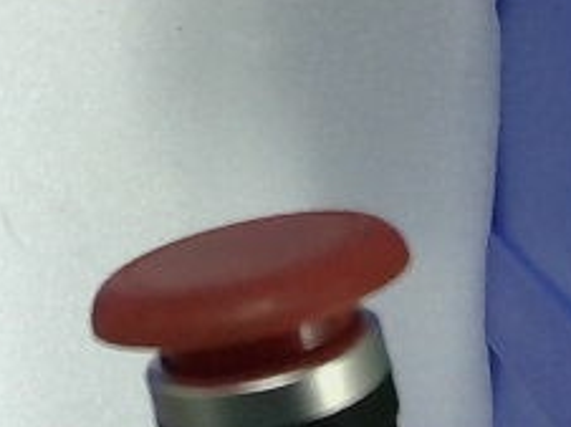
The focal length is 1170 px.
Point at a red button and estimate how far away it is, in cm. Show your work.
Pixel: (256, 296)
Endpoints: (96, 333), (404, 264)
Apparent span = √((404 − 96)² + (333 − 264)²) = 316 px
Physical span ≈ 4.1 cm
Depth = focal length × physical span ÷ apparent span = 1170 × 4.1 ÷ 316 = 15.2 cm
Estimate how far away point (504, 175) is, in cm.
32.0
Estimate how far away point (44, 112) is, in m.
0.328
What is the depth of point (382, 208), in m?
0.332
